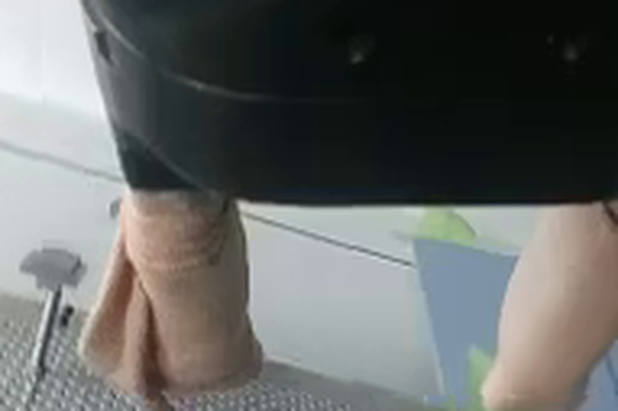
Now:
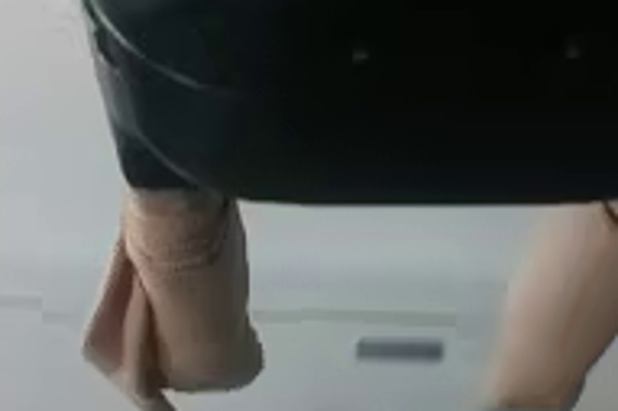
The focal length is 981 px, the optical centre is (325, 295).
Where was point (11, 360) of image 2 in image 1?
out of view
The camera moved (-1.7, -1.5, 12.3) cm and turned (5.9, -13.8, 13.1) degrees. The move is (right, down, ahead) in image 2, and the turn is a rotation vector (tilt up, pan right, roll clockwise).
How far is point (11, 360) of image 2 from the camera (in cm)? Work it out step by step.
Same point in image 1: out of view, so can't triangulate
Estimated depth ≈ 131.9 cm
